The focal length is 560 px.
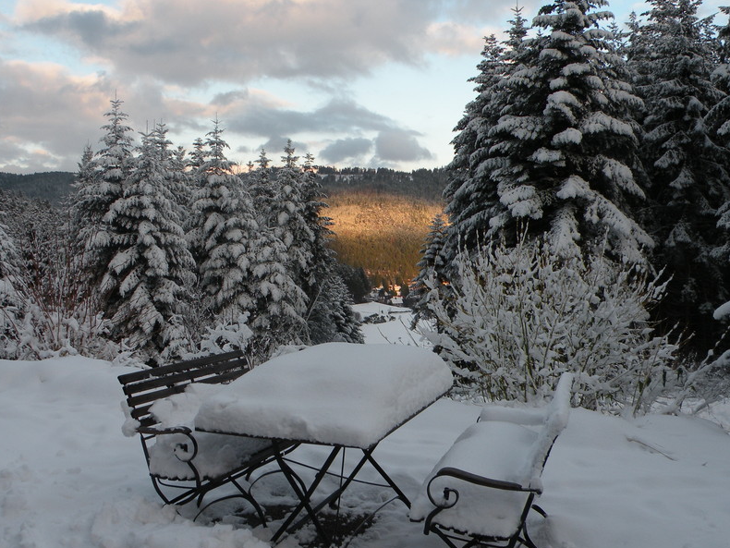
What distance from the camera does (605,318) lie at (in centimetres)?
674

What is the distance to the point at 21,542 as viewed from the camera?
9.81 ft

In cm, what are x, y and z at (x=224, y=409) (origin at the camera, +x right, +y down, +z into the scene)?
(-75, 72, 301)

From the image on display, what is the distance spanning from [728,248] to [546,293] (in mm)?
10097

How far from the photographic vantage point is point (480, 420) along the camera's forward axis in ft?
12.6

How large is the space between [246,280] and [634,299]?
1836cm

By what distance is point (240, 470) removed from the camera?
3543 mm

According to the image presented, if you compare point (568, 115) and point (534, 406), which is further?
point (568, 115)

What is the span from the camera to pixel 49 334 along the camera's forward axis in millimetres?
8888

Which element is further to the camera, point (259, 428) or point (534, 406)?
point (534, 406)

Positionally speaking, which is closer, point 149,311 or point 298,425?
point 298,425

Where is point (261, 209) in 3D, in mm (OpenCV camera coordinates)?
(-5370, -3366, 28785)

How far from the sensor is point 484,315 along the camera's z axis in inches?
272

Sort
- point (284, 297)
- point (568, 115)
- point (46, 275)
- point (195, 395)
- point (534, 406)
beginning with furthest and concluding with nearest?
point (284, 297), point (568, 115), point (46, 275), point (534, 406), point (195, 395)

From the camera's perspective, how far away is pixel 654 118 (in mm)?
17345

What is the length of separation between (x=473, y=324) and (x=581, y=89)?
35.6 feet

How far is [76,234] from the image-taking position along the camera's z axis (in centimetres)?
2513

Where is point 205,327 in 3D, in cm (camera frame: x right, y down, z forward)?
(-388, 129, 1368)

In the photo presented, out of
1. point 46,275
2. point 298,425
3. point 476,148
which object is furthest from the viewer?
point 476,148

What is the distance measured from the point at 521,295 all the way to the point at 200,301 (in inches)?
690

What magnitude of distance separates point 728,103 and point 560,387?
14762 millimetres

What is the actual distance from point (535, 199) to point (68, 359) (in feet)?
37.6

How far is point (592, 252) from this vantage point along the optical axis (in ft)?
43.5
